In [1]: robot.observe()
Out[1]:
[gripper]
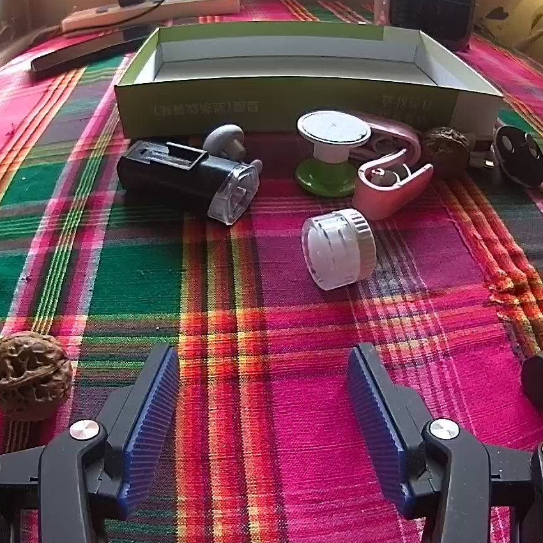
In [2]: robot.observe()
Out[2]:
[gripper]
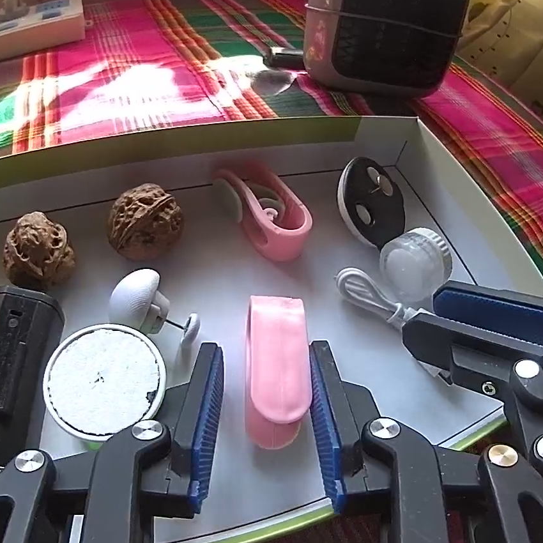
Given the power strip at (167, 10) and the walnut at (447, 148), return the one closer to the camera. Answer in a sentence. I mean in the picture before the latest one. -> That would be the walnut.
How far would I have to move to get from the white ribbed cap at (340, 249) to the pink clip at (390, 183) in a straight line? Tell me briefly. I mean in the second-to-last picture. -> Around 6.6 centimeters, point to point.
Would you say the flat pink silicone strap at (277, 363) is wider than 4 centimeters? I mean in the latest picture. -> no
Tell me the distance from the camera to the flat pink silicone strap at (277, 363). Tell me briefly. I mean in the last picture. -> About 10.5 centimeters.
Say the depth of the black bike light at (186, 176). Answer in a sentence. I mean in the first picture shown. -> It's 16.6 centimeters away.
